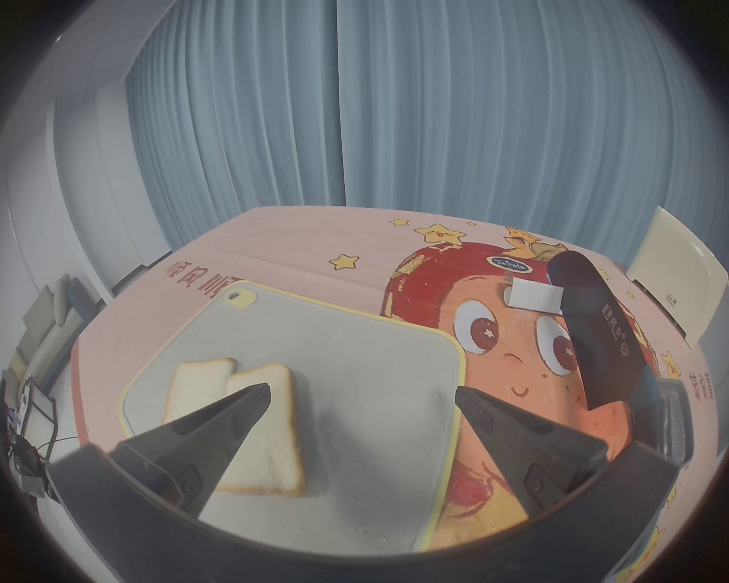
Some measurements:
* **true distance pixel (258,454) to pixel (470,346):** 160 mm.
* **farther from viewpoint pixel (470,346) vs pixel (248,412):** Pixel (470,346).
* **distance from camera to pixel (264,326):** 162 mm.
